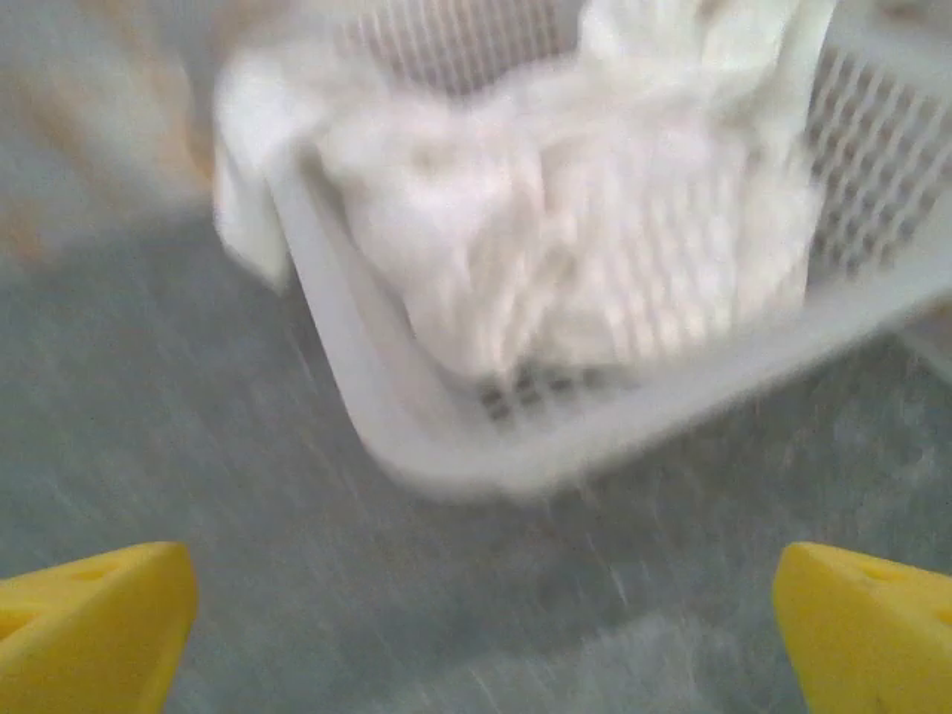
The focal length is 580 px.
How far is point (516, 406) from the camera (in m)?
0.273
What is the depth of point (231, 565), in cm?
25.2
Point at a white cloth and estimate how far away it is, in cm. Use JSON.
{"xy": [610, 208], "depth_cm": 23.8}
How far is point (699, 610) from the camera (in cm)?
21.4
